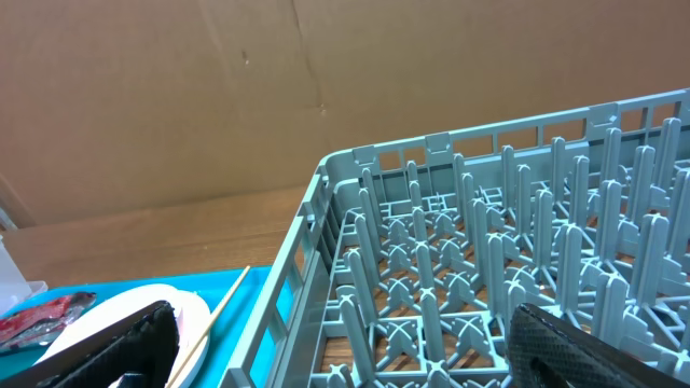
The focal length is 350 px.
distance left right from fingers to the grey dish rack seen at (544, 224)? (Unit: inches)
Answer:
right 6.9 inches
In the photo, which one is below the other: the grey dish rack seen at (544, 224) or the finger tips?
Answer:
the finger tips
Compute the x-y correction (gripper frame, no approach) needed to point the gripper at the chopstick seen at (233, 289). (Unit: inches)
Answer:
left 4.6 inches, down 7.0 inches
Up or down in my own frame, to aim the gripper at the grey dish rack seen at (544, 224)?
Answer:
down
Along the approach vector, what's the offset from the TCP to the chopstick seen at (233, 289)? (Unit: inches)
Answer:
approx. 8.9 inches
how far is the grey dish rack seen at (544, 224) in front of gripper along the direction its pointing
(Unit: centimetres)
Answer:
approx. 19.3 centimetres
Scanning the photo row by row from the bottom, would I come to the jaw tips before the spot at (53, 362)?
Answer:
no
